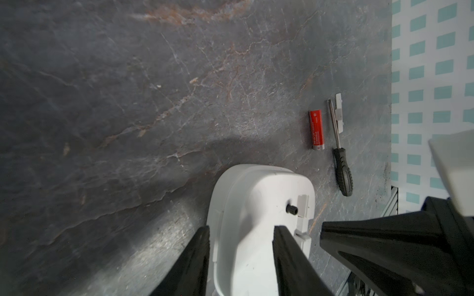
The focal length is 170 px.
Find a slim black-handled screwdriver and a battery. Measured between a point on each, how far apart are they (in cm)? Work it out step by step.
Slim black-handled screwdriver: pixel (343, 172), depth ≈ 25.1 cm
Battery: pixel (315, 114), depth ≈ 20.1 cm
Offset across the image ≈ 9.8 cm
Depth offset = 25.1 - 20.1 = 5.0 cm
Distance = √(offset across the image² + depth offset²) = √(9.8² + 5.0²) = 11.0 cm
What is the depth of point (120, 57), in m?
0.091
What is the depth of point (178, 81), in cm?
11.1
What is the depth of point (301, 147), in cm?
20.2
